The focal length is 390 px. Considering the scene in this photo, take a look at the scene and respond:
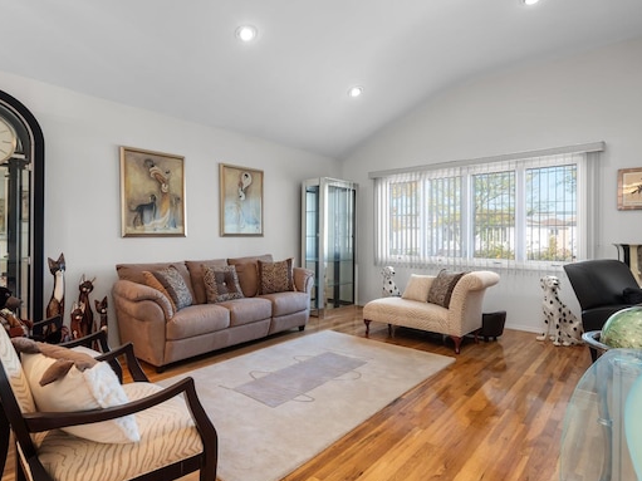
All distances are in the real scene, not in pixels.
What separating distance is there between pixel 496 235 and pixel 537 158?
1.06 meters

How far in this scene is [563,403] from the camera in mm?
2878

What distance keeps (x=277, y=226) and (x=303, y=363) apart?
2.53 metres

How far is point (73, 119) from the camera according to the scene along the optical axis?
11.6ft

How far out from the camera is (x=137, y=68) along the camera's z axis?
11.5ft

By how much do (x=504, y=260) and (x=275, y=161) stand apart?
11.2 feet

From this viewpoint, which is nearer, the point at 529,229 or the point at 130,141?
the point at 130,141

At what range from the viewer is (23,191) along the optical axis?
3006mm

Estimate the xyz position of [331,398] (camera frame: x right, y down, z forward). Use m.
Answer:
(0.07, 1.16, 2.87)

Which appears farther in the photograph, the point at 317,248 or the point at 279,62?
the point at 317,248

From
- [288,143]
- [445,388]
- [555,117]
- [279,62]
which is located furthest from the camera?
[288,143]

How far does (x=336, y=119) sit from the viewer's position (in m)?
5.46

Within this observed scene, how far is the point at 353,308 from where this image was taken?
639 centimetres

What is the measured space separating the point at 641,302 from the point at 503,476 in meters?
2.32

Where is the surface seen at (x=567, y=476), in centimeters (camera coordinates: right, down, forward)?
(78, 74, 127)

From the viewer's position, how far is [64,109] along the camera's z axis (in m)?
3.48

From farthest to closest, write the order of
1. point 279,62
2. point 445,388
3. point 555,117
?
point 555,117, point 279,62, point 445,388

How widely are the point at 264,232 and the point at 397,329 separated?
224 cm

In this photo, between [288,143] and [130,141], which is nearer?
[130,141]

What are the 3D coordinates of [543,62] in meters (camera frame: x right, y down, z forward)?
(2.72, -2.19, 4.82)

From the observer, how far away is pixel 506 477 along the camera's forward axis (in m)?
2.02

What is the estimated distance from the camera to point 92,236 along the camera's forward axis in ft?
12.2

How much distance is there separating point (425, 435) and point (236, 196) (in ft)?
12.0
